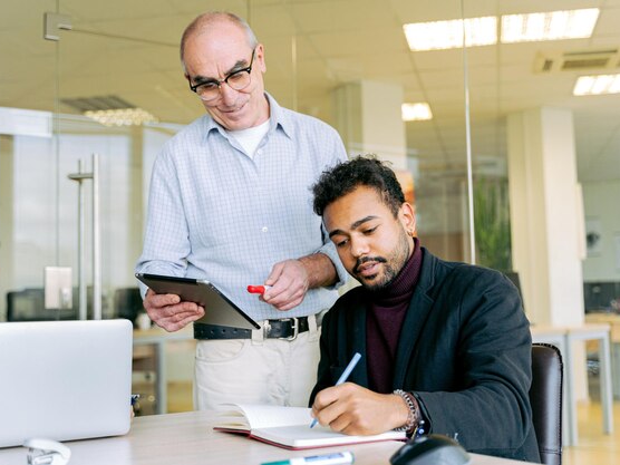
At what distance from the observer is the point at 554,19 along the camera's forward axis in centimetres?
454

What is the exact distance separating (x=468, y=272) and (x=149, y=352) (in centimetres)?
376

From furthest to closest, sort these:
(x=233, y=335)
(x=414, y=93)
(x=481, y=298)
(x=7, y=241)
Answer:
(x=414, y=93) > (x=7, y=241) > (x=233, y=335) > (x=481, y=298)

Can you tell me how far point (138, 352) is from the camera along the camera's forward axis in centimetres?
506

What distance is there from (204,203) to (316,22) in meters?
3.24

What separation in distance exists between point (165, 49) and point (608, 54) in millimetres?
2467

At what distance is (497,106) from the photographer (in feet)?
16.3

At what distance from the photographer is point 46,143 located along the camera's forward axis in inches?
171

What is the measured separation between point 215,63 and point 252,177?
31 cm

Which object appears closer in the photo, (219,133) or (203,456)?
(203,456)

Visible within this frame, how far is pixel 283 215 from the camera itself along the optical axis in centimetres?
217

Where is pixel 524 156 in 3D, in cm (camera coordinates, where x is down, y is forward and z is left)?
(-46, 505, -130)

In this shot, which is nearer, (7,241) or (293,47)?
(7,241)

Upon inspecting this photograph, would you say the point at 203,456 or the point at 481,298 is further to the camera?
the point at 481,298

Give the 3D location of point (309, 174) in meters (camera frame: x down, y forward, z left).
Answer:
(-0.15, 2.21, 0.00)

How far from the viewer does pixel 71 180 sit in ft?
14.3

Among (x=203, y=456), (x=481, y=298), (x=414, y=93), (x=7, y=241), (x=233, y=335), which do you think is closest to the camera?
(x=203, y=456)

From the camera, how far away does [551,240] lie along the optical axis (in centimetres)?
496

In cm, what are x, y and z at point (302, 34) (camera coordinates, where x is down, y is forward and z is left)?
(-124, 522, 5)

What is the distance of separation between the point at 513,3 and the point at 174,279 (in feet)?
12.0

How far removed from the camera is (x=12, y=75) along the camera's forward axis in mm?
4182

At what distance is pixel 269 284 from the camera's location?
5.96 ft

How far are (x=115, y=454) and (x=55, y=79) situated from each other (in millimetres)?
3373
